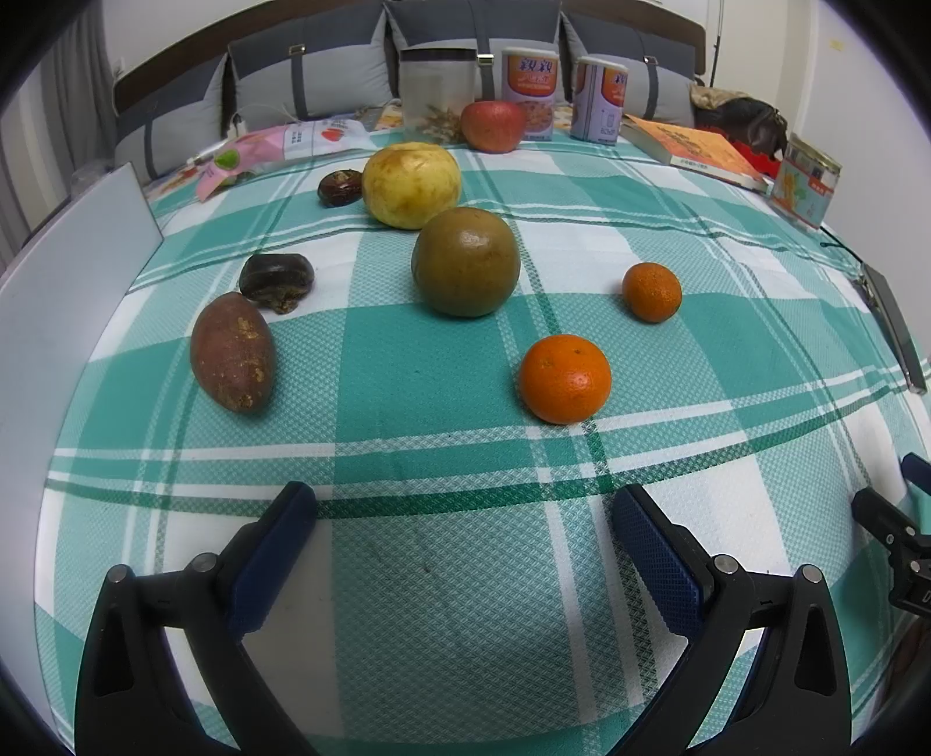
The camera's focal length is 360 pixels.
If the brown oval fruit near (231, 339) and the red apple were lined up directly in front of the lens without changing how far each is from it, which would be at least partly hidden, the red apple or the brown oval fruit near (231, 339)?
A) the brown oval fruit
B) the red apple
B) the red apple
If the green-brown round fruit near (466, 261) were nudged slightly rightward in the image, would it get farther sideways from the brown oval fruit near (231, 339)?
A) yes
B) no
A) yes
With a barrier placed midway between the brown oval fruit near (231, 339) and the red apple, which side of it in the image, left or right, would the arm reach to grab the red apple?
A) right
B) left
A) right
